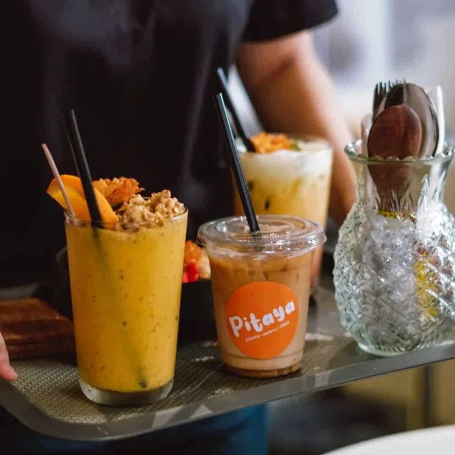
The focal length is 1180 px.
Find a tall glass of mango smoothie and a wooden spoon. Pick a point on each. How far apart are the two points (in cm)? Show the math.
Tall glass of mango smoothie: at (128, 298), depth ≈ 84.4 cm
Wooden spoon: at (396, 144), depth ≈ 90.5 cm
Difference in the image plane ≈ 23.0 cm
Depth difference = 90.5 − 84.4 = 6.1 cm
Distance = √(difference in the image plane² + depth difference²) = √(23.0² + 6.1²) = 23.8 cm
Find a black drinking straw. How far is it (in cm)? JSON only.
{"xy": [236, 164], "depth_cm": 90.5}
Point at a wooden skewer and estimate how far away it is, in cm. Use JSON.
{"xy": [58, 178], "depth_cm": 84.2}
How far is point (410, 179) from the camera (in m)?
0.915
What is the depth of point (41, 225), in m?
1.166
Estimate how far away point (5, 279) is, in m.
1.122
